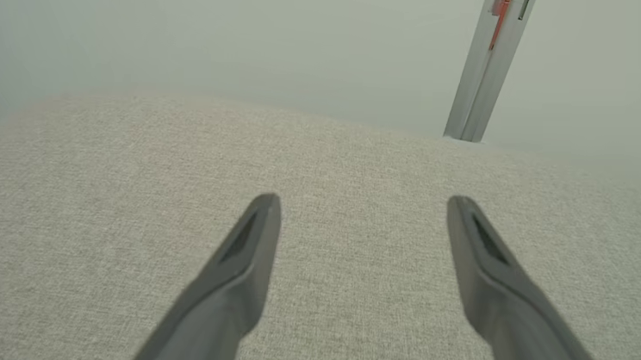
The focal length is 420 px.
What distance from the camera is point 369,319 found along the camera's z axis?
235mm

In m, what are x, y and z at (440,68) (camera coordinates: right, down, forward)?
(0.211, -0.196, 0.725)

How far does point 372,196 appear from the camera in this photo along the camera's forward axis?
33.3cm

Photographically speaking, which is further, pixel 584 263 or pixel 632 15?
pixel 632 15

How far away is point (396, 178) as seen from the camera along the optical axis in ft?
1.186

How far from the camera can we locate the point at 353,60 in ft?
2.420

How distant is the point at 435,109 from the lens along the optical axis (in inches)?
30.08

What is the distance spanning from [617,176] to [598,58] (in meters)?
0.339

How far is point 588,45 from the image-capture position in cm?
67.2

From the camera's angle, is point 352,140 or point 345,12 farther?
point 345,12

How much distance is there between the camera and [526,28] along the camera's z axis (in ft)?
2.211

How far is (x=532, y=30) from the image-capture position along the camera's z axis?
67.4 centimetres

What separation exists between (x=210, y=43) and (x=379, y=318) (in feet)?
2.131

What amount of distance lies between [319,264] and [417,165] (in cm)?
16.8

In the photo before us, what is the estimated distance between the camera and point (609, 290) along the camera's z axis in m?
0.273

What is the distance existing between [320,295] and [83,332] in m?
0.123

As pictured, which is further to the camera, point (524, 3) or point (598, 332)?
point (524, 3)

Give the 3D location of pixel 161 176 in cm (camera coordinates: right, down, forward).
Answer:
(-12.1, -0.3, 33.0)

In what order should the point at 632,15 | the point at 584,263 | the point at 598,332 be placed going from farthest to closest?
the point at 632,15, the point at 584,263, the point at 598,332

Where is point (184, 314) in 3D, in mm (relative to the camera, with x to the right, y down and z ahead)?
(-23, 23, 73)

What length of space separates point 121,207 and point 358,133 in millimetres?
245

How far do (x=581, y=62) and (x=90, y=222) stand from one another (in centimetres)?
75.7

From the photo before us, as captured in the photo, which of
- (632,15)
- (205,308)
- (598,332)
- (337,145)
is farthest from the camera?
(632,15)
